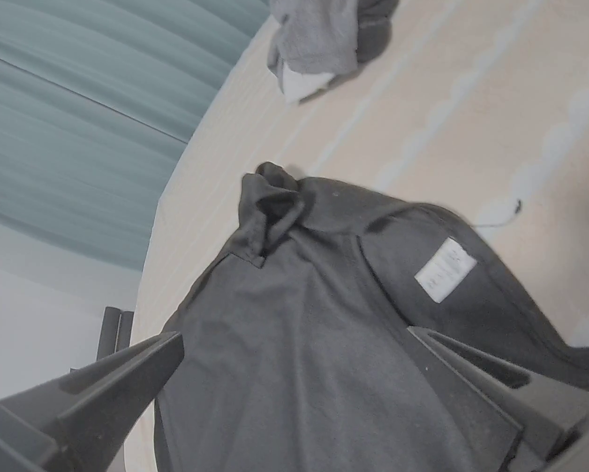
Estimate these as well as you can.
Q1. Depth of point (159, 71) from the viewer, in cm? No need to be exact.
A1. 111

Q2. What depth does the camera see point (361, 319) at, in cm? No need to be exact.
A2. 15

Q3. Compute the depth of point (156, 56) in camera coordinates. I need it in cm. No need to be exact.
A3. 104

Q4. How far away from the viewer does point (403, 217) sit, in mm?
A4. 148

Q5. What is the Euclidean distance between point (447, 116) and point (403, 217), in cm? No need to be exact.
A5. 8

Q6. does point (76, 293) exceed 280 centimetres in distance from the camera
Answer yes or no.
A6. No.

